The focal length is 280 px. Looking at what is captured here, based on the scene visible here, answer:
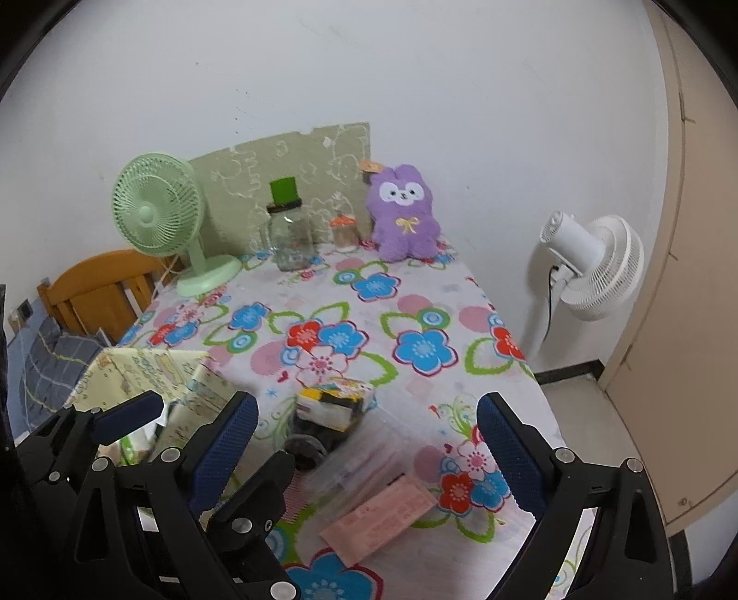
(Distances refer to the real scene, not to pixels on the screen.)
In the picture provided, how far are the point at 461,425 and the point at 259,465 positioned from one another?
0.660 ft

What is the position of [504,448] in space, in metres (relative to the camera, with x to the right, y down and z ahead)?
(0.049, 0.047, 0.084)

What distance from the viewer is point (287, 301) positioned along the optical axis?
471 millimetres

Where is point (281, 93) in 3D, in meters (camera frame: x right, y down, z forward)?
(-0.186, -0.488, 0.460)

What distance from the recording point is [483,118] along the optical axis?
499 millimetres

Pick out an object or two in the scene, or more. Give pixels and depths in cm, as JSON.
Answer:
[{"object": "purple plush", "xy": [405, 216], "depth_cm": 52.2}]

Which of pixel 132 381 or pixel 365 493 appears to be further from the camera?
pixel 132 381

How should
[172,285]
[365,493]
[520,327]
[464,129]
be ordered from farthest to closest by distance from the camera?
[520,327]
[172,285]
[464,129]
[365,493]

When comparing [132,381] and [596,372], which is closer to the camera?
[132,381]

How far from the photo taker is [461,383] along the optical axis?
0.30 meters

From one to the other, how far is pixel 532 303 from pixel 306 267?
27.54 inches

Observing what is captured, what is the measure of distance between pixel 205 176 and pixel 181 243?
0.23m

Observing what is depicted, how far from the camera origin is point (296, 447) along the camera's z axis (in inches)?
8.48

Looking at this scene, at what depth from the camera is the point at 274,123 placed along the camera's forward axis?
19.77 inches

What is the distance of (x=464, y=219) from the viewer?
653 millimetres

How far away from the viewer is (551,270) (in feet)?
1.89

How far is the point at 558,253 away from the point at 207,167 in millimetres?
861

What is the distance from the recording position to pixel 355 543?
0.17 m
